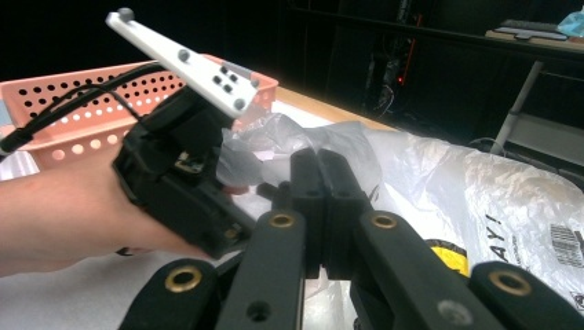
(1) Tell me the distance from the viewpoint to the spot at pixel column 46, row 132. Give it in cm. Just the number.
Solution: 41.1
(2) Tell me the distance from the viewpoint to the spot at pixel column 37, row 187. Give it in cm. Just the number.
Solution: 15.6
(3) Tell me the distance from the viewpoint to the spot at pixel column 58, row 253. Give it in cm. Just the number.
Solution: 16.5
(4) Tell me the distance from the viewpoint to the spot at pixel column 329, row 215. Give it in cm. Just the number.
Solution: 8.0
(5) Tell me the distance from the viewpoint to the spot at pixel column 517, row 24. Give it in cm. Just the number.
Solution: 109.9
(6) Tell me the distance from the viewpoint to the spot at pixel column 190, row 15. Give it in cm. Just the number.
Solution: 129.4
